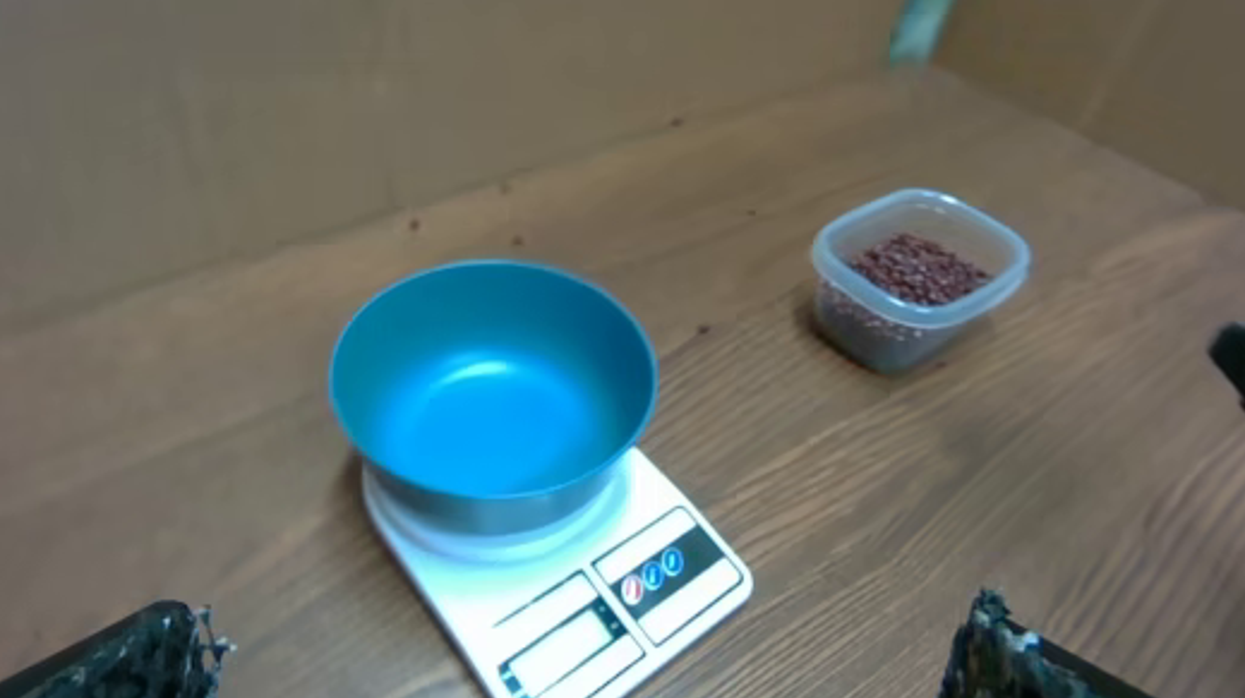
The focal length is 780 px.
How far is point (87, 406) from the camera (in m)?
0.488
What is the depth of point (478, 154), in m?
0.688
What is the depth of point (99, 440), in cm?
47.1
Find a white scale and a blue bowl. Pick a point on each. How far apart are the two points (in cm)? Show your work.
White scale: pixel (569, 600), depth ≈ 40.2 cm
Blue bowl: pixel (495, 365), depth ≈ 48.2 cm
Offset across the image ≈ 13.1 cm
Depth offset = 48.2 - 40.2 = 8.0 cm
Total distance = √(offset across the image² + depth offset²) = √(13.1² + 8.0²) = 15.3 cm
